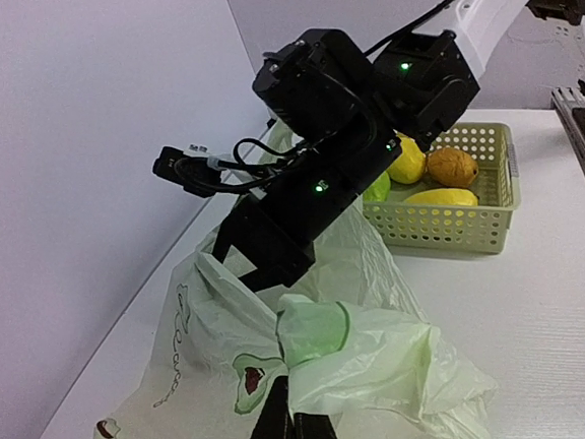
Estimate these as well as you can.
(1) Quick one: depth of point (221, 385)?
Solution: It's about 14.3 inches away.
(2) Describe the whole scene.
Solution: A black robot arm with small green lights reaches over a crumpled, pale translucent plastic bag with printed designs on it. Black gripper fingers at the bottom of the view are also at the bag. Behind them, a perforated basket holding yellow, green and brown produce-like items sits on a pale surface.
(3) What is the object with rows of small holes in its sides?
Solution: A plastic basket
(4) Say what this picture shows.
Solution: A black robot arm and a gripper are at a pale plastic bag, with a basket of colourful produce-like items behind them.
